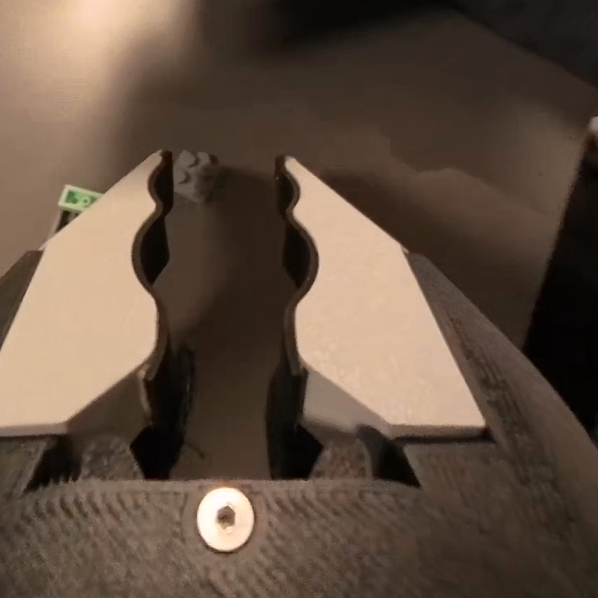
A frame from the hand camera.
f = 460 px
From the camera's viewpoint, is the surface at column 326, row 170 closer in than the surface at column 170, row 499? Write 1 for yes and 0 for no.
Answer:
0
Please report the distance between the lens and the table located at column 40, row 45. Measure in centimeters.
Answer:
15.2 centimeters
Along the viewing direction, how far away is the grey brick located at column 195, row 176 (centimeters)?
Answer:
16.0 centimeters
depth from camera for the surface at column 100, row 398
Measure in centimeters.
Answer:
6.7 centimeters
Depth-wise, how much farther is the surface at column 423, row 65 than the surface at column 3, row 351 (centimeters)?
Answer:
14.2 centimeters
